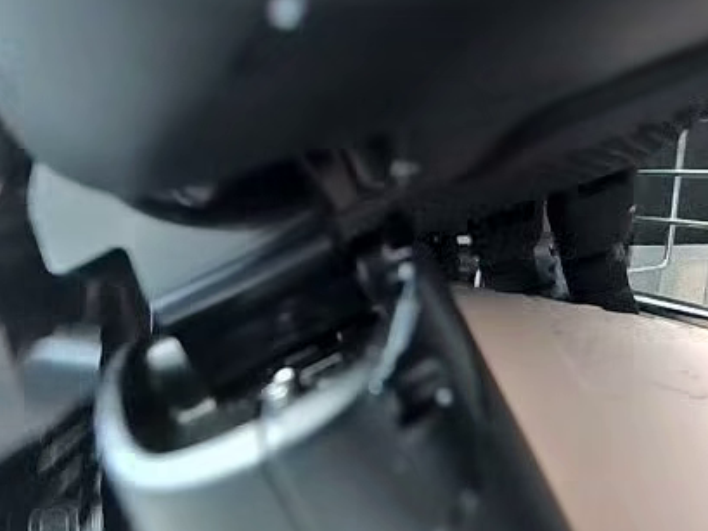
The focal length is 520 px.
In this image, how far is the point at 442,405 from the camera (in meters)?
0.062

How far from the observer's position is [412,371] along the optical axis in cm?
6.2

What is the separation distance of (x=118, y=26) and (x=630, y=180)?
0.379 feet

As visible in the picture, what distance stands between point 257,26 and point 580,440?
0.065 metres

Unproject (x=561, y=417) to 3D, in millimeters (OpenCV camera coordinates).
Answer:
(28, 21, 72)

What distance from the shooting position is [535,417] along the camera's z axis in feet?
0.229

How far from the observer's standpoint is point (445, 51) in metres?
0.055

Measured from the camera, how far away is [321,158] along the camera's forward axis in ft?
0.214

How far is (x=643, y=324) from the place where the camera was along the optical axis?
92 mm

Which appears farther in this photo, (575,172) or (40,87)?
(575,172)

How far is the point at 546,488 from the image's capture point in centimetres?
6.4

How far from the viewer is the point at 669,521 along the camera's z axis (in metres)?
0.067

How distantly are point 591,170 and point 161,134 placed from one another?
0.063 m

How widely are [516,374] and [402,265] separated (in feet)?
0.074

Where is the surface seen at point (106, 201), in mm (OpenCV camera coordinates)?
(-33, -9, 70)

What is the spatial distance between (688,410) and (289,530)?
0.061m

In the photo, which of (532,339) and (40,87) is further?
(532,339)

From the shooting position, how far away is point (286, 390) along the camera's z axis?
0.064m

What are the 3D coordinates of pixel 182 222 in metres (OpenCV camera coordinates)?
(-0.023, -0.006, 0.070)
